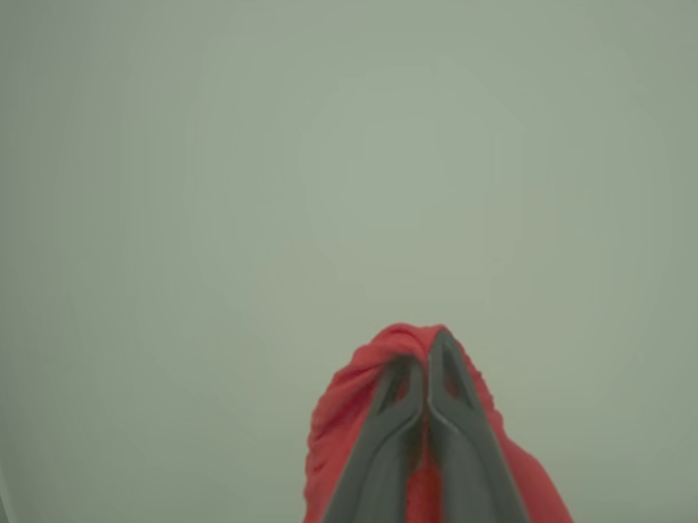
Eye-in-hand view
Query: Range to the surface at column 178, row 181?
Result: approximately 0.667 meters
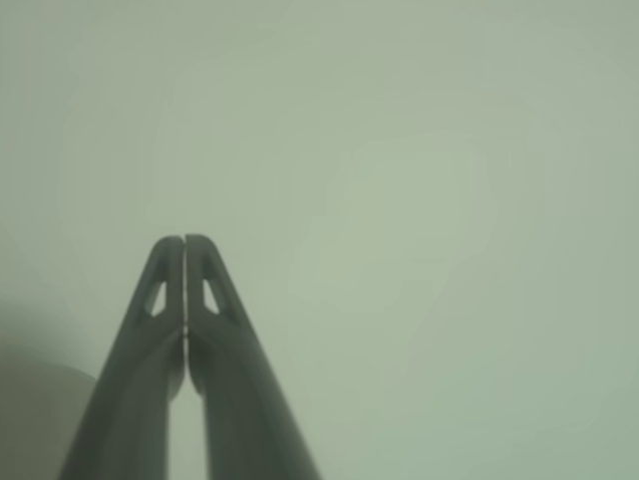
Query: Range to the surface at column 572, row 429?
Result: approximately 1.068 meters
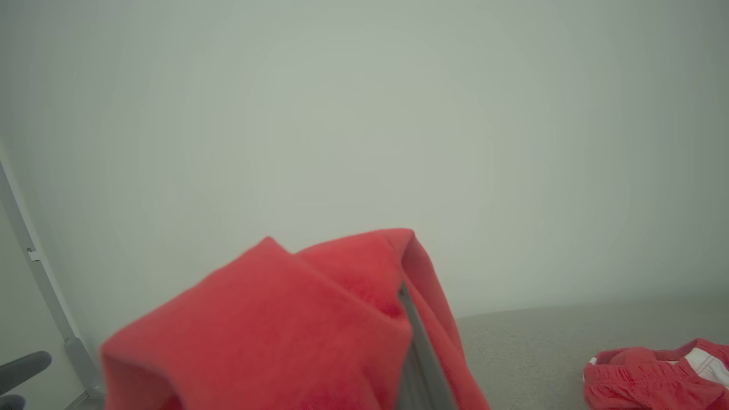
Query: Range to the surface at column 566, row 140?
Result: approximately 0.521 meters
